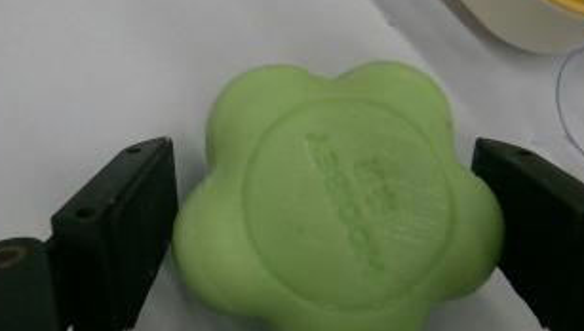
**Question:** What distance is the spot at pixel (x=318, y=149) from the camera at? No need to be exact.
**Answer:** About 0.08 meters

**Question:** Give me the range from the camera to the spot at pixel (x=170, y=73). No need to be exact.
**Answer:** About 0.11 meters

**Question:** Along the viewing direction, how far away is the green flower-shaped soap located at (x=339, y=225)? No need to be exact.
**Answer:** About 0.07 meters

